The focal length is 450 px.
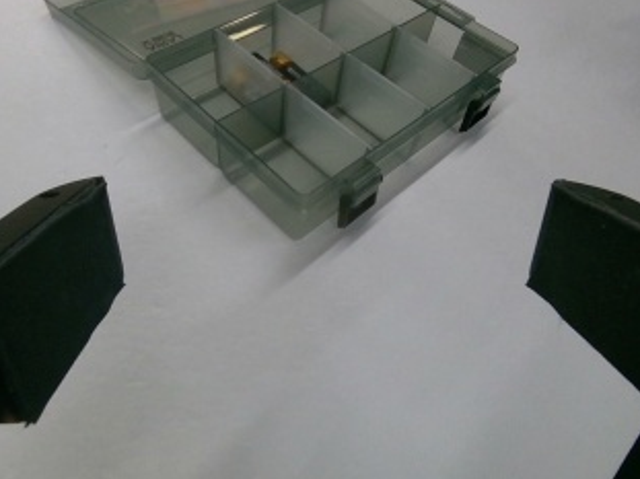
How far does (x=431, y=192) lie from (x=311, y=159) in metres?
0.073

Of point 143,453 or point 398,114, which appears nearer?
point 143,453

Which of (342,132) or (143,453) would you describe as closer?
(143,453)

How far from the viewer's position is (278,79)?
24.4 centimetres

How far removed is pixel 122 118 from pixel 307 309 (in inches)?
6.59

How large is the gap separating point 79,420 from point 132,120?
17.5 cm

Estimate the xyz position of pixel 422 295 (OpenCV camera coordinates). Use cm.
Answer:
(5.2, 2.8, 22.9)

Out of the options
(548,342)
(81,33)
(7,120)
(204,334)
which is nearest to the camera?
(204,334)

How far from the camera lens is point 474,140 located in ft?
0.980

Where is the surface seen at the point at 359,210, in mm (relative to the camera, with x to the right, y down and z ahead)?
(20, -15, 237)

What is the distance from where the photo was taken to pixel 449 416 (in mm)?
198

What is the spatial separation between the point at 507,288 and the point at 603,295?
16.5 centimetres

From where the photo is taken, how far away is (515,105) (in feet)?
1.068

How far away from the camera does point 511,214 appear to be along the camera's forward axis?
0.877ft

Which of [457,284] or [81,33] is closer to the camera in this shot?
[457,284]

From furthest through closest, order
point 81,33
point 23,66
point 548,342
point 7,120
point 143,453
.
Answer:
point 81,33 > point 23,66 > point 7,120 > point 548,342 > point 143,453

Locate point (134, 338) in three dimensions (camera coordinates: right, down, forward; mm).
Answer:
(-83, 44, 196)

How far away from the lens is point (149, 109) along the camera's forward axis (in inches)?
10.88

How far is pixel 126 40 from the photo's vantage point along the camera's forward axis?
299 mm

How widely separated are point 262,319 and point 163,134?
134 millimetres

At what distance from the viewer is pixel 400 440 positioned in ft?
0.621

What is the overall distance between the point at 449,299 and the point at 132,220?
0.553 ft

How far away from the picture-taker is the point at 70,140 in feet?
0.831
